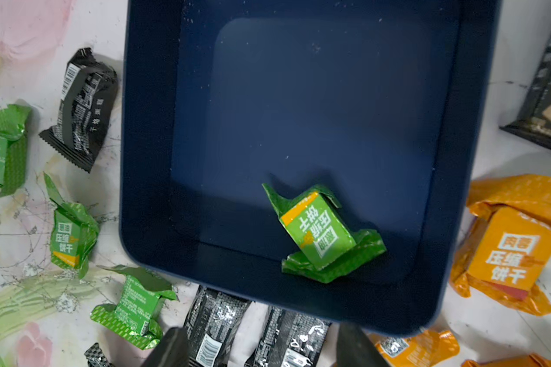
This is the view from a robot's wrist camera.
Question: To move the black packet seen at column 76, row 137 to the centre of the picture, should it be slid left or right?
Answer: right

Question: From the camera's view, the black packet seen at column 76, row 137 is on which side of the orange packet seen at column 416, row 353: right or left?
Answer: left

Question: Is the sign of range_to(the green packet seen at column 3, row 135) minus range_to(the orange packet seen at column 416, row 353) positive or negative?
Answer: positive

Question: If an outpainting tool extended the scene outward past the orange packet seen at column 416, row 353, away from the green packet seen at column 3, row 135, which border would grow, right or left?
Answer: right

Question: If the gripper visits the green packet seen at column 3, row 135 and then comes home, is the homeward part of the trip rightward as seen from the wrist camera?
Answer: yes

